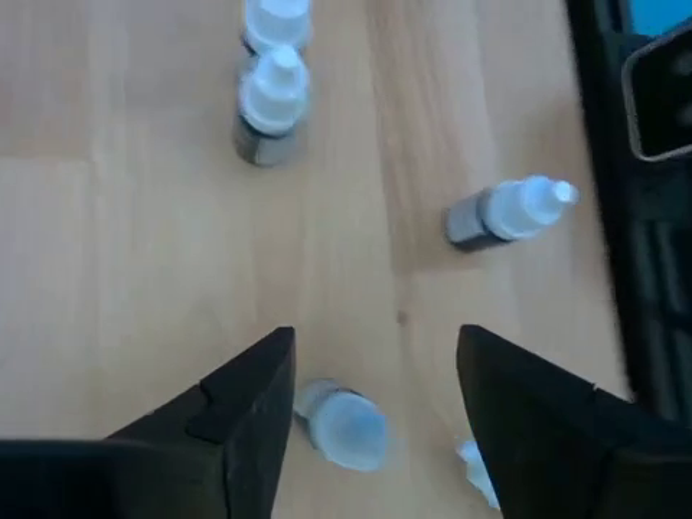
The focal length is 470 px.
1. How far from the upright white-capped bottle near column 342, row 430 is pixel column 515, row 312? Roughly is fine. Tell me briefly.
Around 9 cm, point to point.
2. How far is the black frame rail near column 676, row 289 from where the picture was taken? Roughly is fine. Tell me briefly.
Roughly 20 cm from the viewpoint.
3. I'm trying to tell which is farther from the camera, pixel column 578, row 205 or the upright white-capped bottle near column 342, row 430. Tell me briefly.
Looks like pixel column 578, row 205.
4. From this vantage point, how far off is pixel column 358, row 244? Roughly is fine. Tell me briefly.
17 cm, roughly.
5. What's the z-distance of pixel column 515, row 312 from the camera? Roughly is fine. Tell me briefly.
18 cm.
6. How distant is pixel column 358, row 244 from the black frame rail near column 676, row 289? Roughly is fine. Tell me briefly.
Around 13 cm.
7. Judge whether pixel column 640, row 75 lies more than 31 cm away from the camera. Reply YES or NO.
NO
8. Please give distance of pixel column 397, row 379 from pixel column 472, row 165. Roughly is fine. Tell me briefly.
~9 cm
